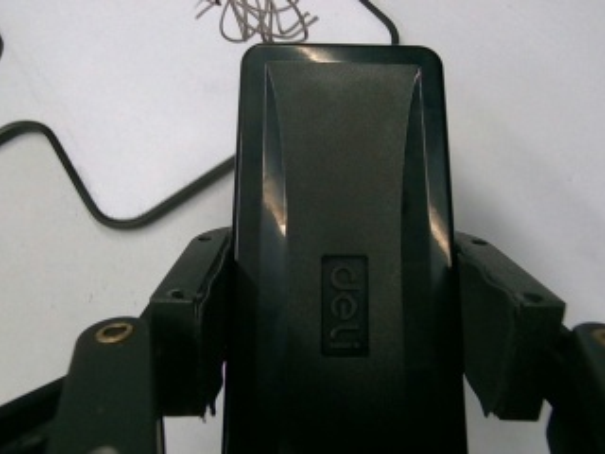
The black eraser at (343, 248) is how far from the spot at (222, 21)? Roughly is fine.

Approximately 17 centimetres.

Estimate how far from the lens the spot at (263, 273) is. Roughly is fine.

8 centimetres from the camera.

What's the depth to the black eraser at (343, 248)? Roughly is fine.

It's 8 centimetres away.

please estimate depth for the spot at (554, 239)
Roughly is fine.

Maybe 16 centimetres.

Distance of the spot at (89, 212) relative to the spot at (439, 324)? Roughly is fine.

Around 16 centimetres.

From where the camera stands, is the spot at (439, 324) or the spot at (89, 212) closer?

That's the spot at (439, 324).

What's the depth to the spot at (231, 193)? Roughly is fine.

17 centimetres or so.

